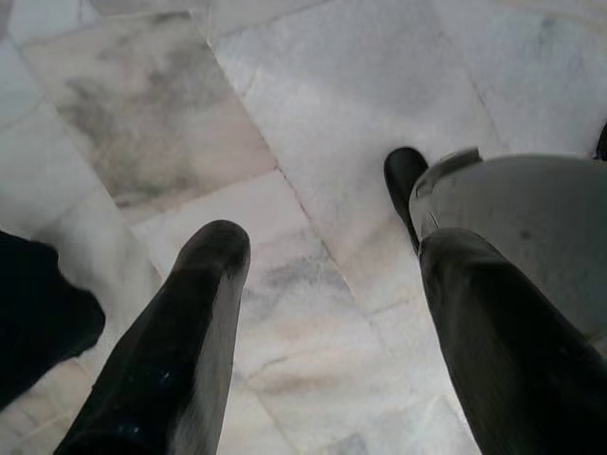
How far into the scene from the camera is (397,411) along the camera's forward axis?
2.203 feet

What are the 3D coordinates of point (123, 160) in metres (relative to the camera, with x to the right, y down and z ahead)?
(-0.310, -0.110, 0.643)

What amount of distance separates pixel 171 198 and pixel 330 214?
26.9 centimetres

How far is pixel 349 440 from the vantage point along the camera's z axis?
2.287ft

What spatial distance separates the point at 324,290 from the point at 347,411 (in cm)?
23.3

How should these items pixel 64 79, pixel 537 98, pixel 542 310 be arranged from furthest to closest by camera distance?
1. pixel 64 79
2. pixel 537 98
3. pixel 542 310

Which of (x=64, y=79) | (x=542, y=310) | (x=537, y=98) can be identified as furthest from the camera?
(x=64, y=79)

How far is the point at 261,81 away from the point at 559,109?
436 millimetres

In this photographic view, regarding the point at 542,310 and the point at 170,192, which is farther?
the point at 170,192

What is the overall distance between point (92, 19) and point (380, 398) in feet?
2.577

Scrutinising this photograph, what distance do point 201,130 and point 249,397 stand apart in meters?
0.482

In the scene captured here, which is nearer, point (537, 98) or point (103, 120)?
point (537, 98)

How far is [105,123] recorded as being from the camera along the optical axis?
63.4 centimetres

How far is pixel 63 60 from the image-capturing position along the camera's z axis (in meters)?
0.622

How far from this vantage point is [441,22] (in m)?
0.542

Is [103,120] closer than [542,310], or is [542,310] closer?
[542,310]

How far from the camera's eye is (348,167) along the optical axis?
0.597 metres

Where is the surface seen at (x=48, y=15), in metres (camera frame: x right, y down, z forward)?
(-0.414, -0.336, 0.610)

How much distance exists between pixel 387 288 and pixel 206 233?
56.2 cm

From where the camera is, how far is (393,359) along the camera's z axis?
651 mm

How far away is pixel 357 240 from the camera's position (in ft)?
2.025

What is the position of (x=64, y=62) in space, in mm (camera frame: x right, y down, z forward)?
(-397, -268, 622)

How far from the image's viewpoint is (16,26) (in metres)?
0.622
